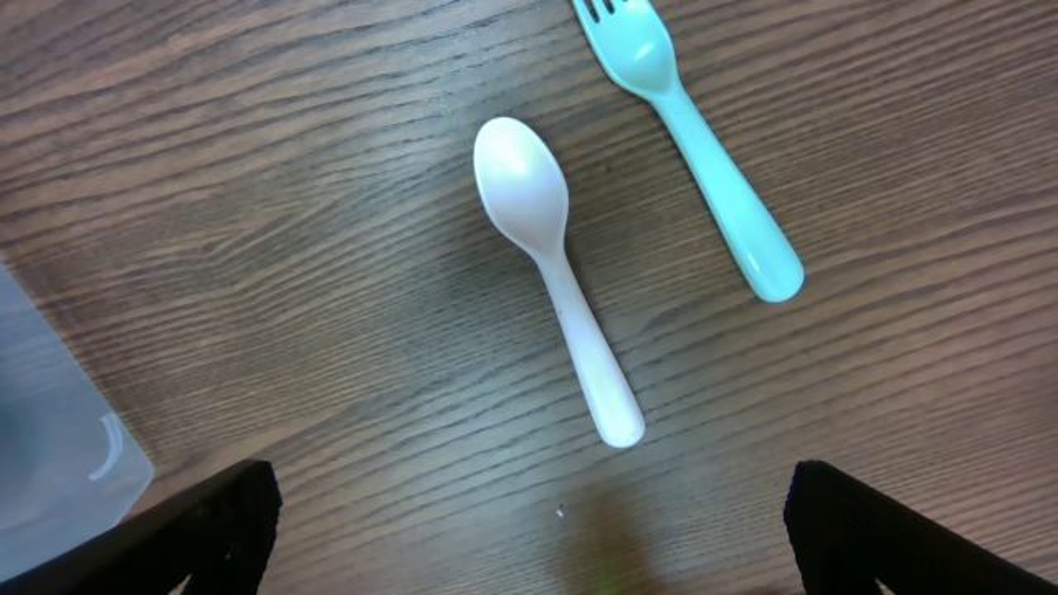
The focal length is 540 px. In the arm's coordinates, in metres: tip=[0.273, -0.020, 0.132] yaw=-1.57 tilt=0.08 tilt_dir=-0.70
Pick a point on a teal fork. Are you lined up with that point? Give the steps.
Teal fork: pixel (625, 32)
Going straight down, the gripper lands at: (508, 258)
Error right in the image ≈ 0.042 m
Error up in the image ≈ 0.086 m
Image right, in the arm's axes = (cos(yaw), sin(yaw)) = (cos(-1.57), sin(-1.57)) = (0.001, -1.000)
Image up, in the arm's axes = (-sin(yaw), cos(yaw)) = (1.000, 0.001)
Move = error right · image right + error up · image up = 0.042 · (0.001, -1.000) + 0.086 · (1.000, 0.001) = (0.086, -0.042) m
Goal = tip + move = (0.273, -0.020) + (0.086, -0.042) = (0.359, -0.062) m
Distance to move = √(0.086² + (-0.042)²) = 0.096 m
Lined up (within 0.02 m)? 0.096 ≥ 0.02, so no
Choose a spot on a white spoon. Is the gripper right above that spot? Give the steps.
White spoon: pixel (523, 190)
Going straight down, the gripper lands at: (508, 258)
Error right in the image ≈ 0.006 m
Error up in the image ≈ 0.031 m
Image right, in the arm's axes = (cos(yaw), sin(yaw)) = (cos(-1.57), sin(-1.57)) = (0.001, -1.000)
Image up, in the arm's axes = (-sin(yaw), cos(yaw)) = (1.000, 0.001)
Move = error right · image right + error up · image up = 0.006 · (0.001, -1.000) + 0.031 · (1.000, 0.001) = (0.031, -0.006) m
Goal = tip + move = (0.273, -0.020) + (0.031, -0.006) = (0.304, -0.026) m
Distance to move = √(0.031² + (-0.006)²) = 0.032 m
Lined up (within 0.02 m)? 0.032 ≥ 0.02, so no
